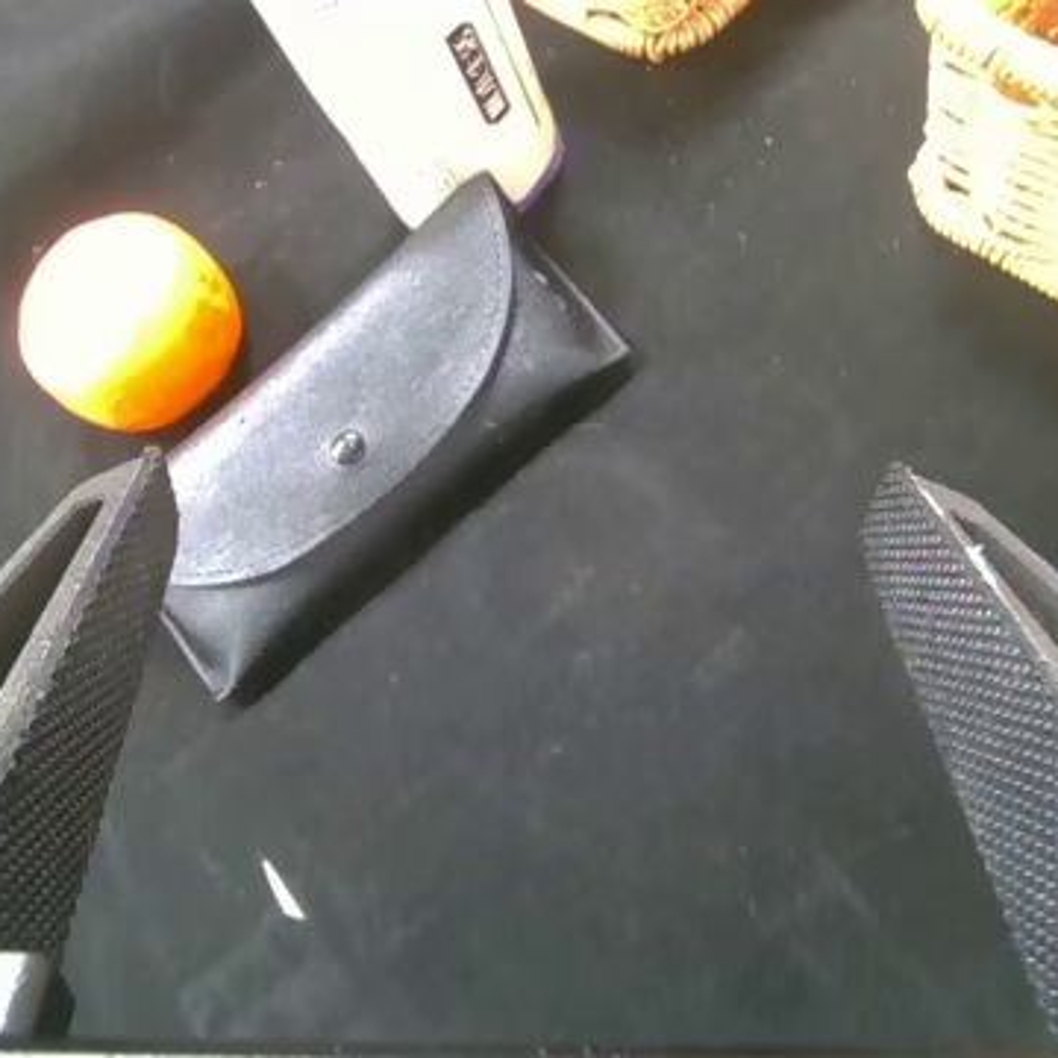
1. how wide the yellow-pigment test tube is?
I can't find the yellow-pigment test tube in this picture.
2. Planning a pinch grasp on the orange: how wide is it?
Maybe 0.074 m.
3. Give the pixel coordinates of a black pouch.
(383,439)
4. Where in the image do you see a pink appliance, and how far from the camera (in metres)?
There isn't a pink appliance in this view.
